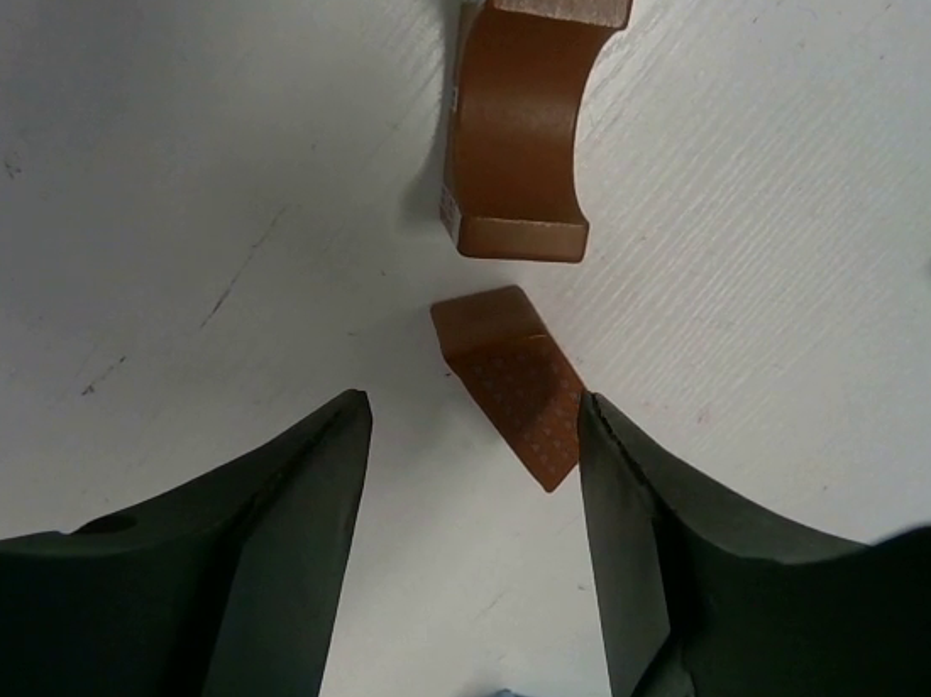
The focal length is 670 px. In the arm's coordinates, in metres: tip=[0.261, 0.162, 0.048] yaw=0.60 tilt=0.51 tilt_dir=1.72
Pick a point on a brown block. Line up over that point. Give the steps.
Brown block: pixel (496, 344)
Where the gripper would land: (464, 389)
Offset right in the picture ~ 0.009 m
Offset up in the picture ~ 0.011 m
Picture right, in the arm's axes = (cos(yaw), sin(yaw)) = (cos(0.60), sin(0.60)) = (0.825, 0.565)
Picture up, in the arm's axes = (-sin(yaw), cos(yaw)) = (-0.565, 0.825)
Move = offset right * picture right + offset up * picture up = 0.009 * (0.825, 0.565) + 0.011 * (-0.565, 0.825) = (0.001, 0.014) m
Target = tip + move = (0.261, 0.162) + (0.001, 0.014) = (0.262, 0.176) m
Distance to move = sqrt(0.001**2 + 0.014**2) = 0.014 m
Lined up to begin with (within 0.02 m)? 0.014 < 0.02, so yes
